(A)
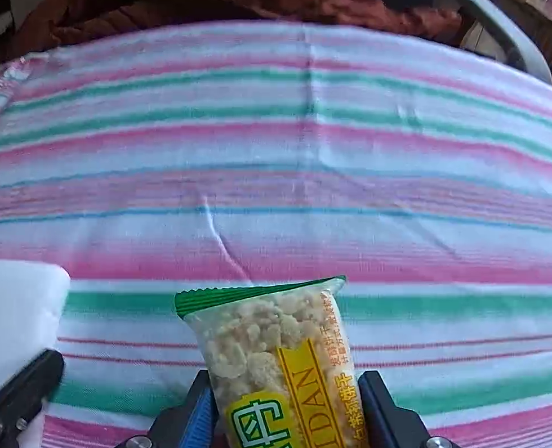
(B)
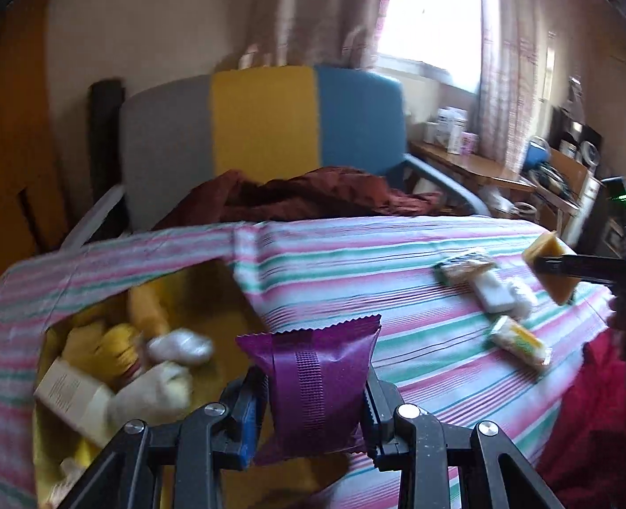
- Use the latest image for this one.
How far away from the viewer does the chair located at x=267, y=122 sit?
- 88.3 centimetres
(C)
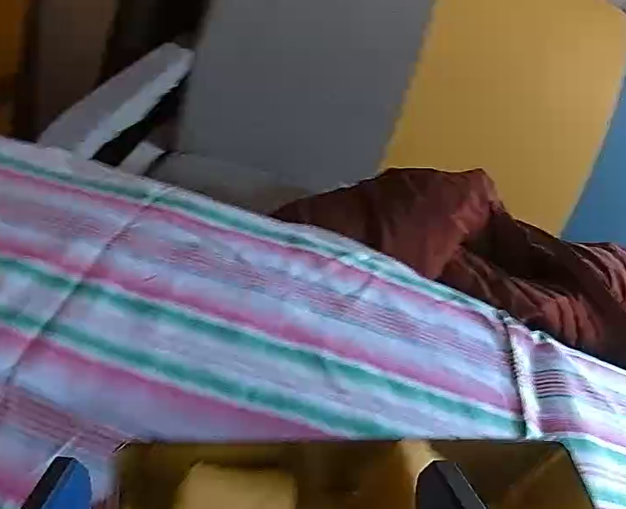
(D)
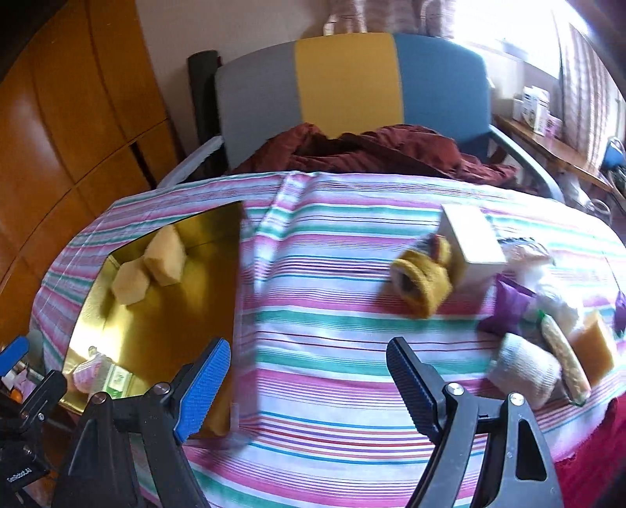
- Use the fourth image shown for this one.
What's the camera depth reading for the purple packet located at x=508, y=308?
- 16.9 centimetres
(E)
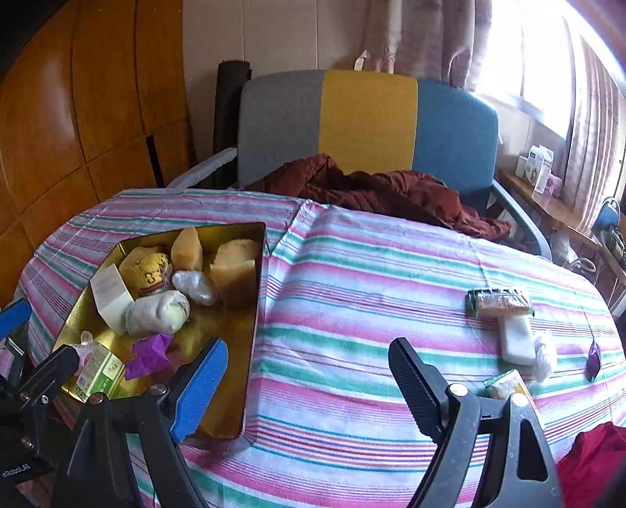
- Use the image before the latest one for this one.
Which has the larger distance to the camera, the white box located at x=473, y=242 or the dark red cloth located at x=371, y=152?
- The dark red cloth
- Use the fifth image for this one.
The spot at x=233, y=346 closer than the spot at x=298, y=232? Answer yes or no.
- Yes
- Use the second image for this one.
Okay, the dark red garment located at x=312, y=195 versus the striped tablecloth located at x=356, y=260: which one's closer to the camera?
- The striped tablecloth
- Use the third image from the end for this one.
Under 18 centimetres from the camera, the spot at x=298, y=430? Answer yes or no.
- No
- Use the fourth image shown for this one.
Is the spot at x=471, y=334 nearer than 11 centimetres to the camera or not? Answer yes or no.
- No
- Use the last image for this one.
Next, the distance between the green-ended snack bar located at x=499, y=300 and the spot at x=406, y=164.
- 73.1 centimetres
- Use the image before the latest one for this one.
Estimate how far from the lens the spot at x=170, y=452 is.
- 4.3 centimetres
